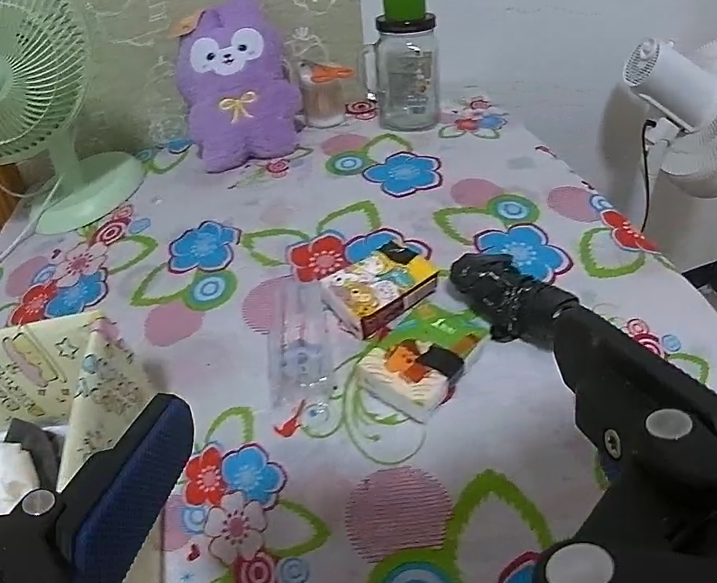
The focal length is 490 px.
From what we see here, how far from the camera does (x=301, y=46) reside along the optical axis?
61.8 cm

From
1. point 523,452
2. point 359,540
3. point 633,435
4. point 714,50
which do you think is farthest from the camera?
point 714,50

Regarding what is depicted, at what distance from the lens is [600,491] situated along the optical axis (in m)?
0.24

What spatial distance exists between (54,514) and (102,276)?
1.368 feet

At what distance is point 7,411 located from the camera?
0.27 metres

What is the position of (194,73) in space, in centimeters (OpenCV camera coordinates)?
(-20.0, -25.6, 52.5)

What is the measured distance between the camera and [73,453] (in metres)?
0.18

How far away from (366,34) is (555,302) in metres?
0.51

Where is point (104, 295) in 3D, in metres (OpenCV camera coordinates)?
(-0.237, 0.007, 0.417)

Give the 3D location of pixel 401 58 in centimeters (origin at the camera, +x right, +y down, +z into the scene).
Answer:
(4.7, -26.9, 52.3)

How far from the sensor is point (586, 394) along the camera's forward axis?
0.254 feet

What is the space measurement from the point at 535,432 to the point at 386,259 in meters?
0.17

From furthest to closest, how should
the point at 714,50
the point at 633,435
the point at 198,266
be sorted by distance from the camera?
the point at 714,50 > the point at 198,266 > the point at 633,435

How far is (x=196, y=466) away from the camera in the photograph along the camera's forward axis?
0.928 ft

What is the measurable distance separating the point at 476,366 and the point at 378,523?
0.12 metres

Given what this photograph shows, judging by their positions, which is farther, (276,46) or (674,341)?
(276,46)

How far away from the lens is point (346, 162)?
54.0 cm

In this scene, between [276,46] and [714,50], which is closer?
[276,46]

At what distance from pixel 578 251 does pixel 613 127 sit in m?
0.59

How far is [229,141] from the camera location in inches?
21.21

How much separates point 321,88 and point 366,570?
1.753 feet

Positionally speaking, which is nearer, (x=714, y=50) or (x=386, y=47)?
(x=386, y=47)

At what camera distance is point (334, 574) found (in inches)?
8.88
